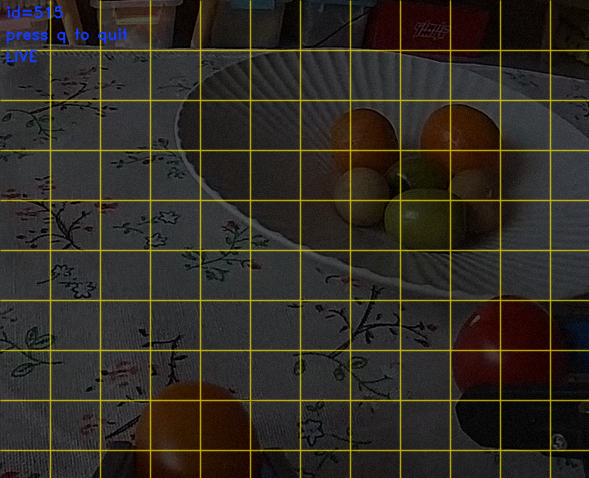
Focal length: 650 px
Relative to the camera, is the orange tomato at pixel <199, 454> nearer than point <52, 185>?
yep

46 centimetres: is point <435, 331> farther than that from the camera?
nope

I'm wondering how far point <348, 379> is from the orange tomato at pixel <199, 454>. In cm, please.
9.7 centimetres

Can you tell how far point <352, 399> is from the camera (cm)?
21.8 centimetres

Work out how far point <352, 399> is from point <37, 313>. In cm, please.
11.7 centimetres

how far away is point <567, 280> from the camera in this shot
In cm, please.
22.8 centimetres

